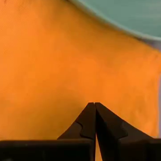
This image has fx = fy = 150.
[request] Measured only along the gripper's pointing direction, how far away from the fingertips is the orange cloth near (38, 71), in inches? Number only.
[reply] 0.4
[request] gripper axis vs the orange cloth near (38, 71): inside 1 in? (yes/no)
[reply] No.
